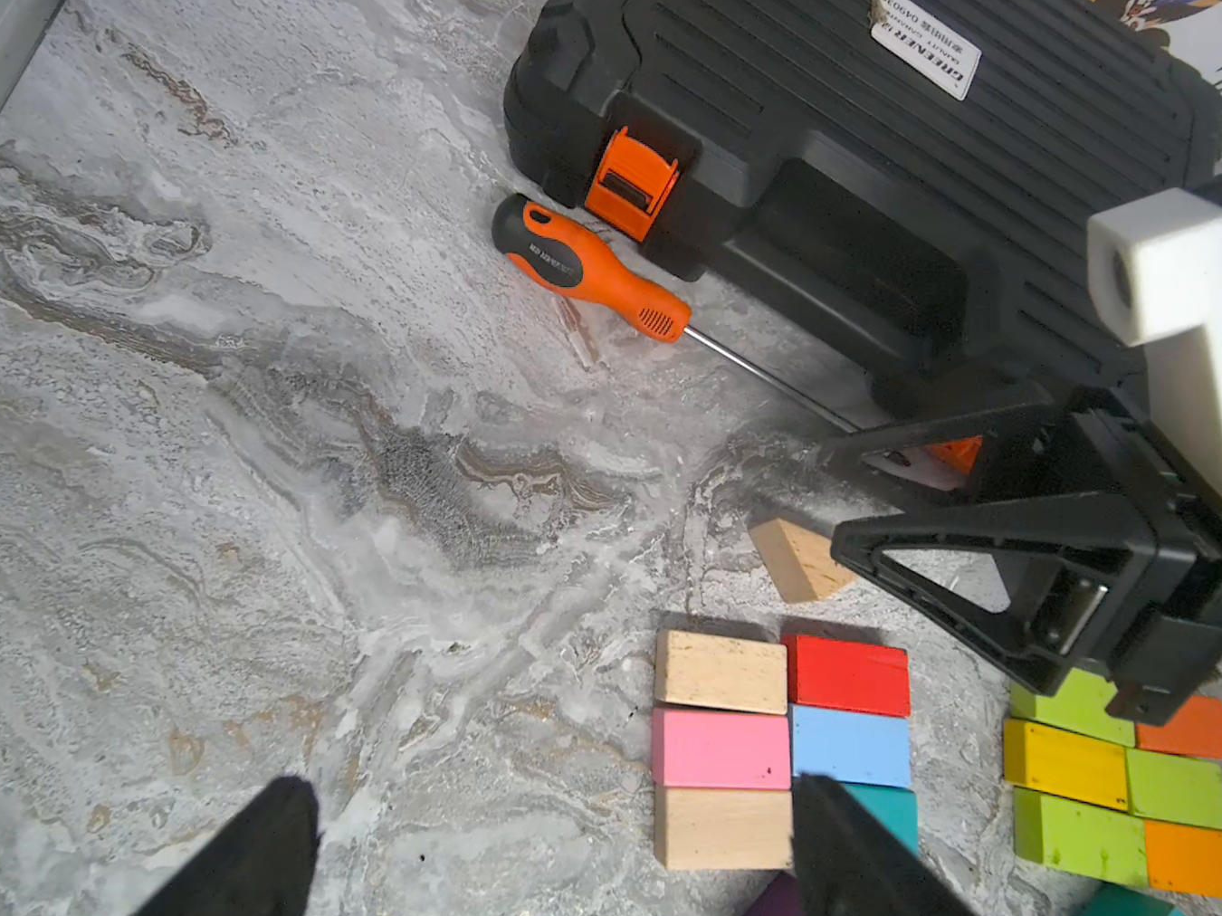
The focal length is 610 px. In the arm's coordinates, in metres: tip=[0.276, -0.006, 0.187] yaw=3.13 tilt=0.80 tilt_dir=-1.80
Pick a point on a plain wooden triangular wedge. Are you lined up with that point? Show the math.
Plain wooden triangular wedge: at (797, 557)
Where the gripper would land if lowered vertically: (465, 724)
Error right in the picture ≈ 0.153 m
Error up in the picture ≈ 0.070 m
Picture right, in the arm's axes = (cos(yaw), sin(yaw)) = (cos(3.13), sin(3.13)) = (-1.000, 0.012)
Picture up, in the arm's axes = (-sin(yaw), cos(yaw)) = (-0.012, -1.000)
Move = error right * picture right + error up * picture up = 0.153 * (-1.000, 0.012) + 0.070 * (-0.012, -1.000) = (-0.154, -0.068) m
New position = tip + move = (0.276, -0.006) + (-0.154, -0.068) = (0.122, -0.074) m
Distance to move = sqrt((-0.154)^2 + (-0.068)^2) = 0.168 m
Lined up (within 0.02 m)? 0.168 >= 0.02, so no
